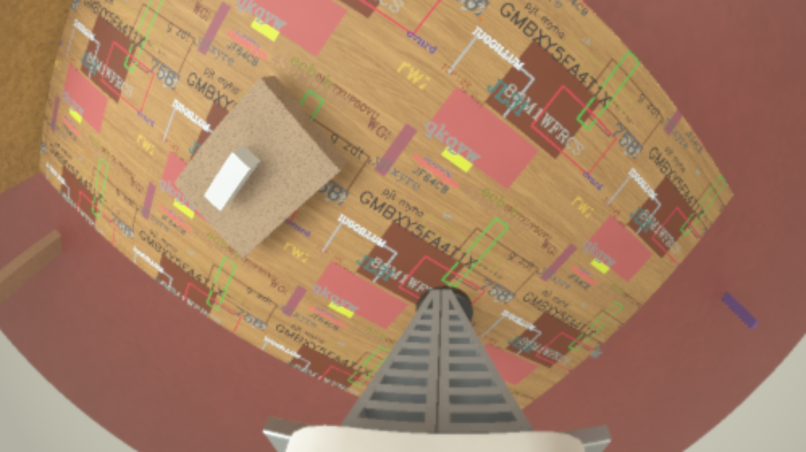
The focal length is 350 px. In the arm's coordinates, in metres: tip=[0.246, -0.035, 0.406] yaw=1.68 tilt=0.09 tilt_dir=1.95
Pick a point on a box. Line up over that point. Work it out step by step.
Box: pixel (278, 171)
Going straight down, the gripper lands at: (424, 137)
Offset right in the image ≈ -0.179 m
Offset up in the image ≈ -0.029 m
Image right, in the arm's axes = (cos(yaw), sin(yaw)) = (cos(1.68), sin(1.68)) = (-0.109, 0.994)
Image up, in the arm's axes = (-sin(yaw), cos(yaw)) = (-0.994, -0.109)
Move = offset right × image right + offset up × image up = -0.179 × (-0.109, 0.994) + (-0.029) × (-0.994, -0.109) = (0.048, -0.175) m
Target = tip + move = (0.246, -0.035) + (0.048, -0.175) = (0.294, -0.210) m
Distance to move = √(0.048² + (-0.175)²) = 0.181 m
Lined up before moving (within 0.02 m)? 0.181 ≥ 0.02, so no
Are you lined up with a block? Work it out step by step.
Block: pixel (231, 176)
Going straight down, the gripper lands at: (424, 137)
Offset right in the image ≈ -0.229 m
Offset up in the image ≈ -0.022 m
Image right, in the arm's axes = (cos(yaw), sin(yaw)) = (cos(1.68), sin(1.68)) = (-0.109, 0.994)
Image up, in the arm's axes = (-sin(yaw), cos(yaw)) = (-0.994, -0.109)
Move = offset right × image right + offset up × image up = -0.229 × (-0.109, 0.994) + (-0.022) × (-0.994, -0.109) = (0.047, -0.225) m
Target = tip + move = (0.246, -0.035) + (0.047, -0.225) = (0.293, -0.260) m
Distance to move = √(0.047² + (-0.225)²) = 0.230 m
Lined up (within 0.02 m)? 0.230 ≥ 0.02, so no
